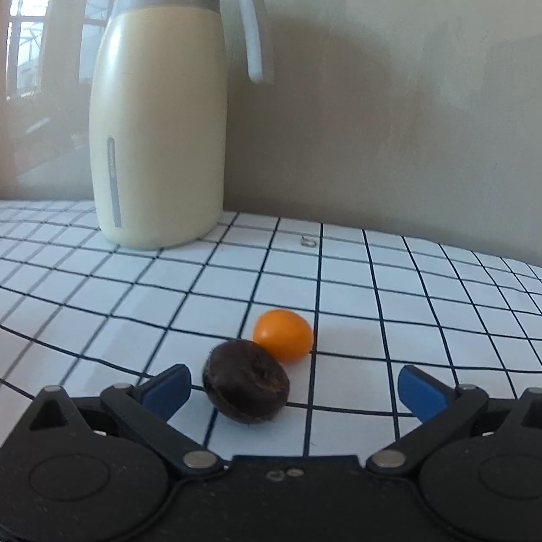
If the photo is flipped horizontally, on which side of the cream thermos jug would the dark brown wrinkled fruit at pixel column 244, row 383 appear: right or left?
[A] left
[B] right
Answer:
A
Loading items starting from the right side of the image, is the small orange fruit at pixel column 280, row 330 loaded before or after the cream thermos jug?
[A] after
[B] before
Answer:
B
